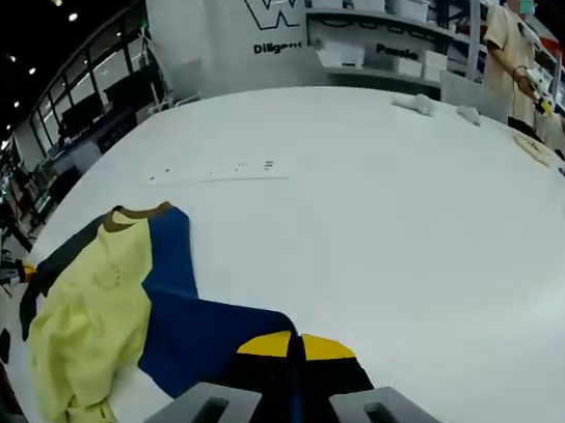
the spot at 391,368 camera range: 4.7 inches
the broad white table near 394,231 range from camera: 8.5 inches
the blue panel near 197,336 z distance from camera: 5.7 inches
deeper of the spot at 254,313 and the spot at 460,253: the spot at 460,253
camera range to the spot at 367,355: 5.2 inches
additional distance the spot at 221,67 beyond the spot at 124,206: 67.0 inches
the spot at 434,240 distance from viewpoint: 7.9 inches
